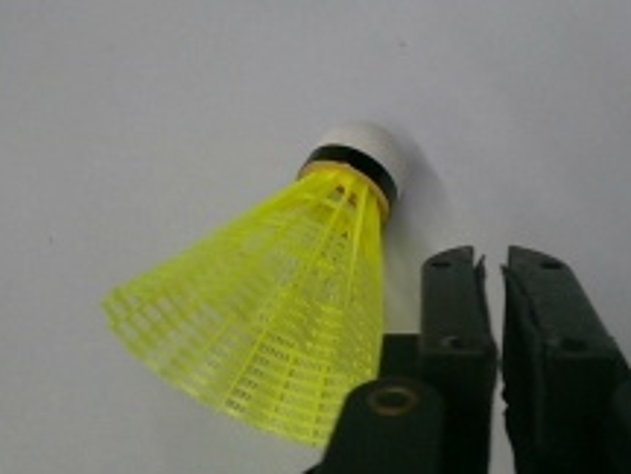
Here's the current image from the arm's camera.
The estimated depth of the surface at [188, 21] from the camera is 23.6 centimetres.
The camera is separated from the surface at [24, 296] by 20.8 centimetres.
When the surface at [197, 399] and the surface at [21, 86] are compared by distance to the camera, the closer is the surface at [197, 399].
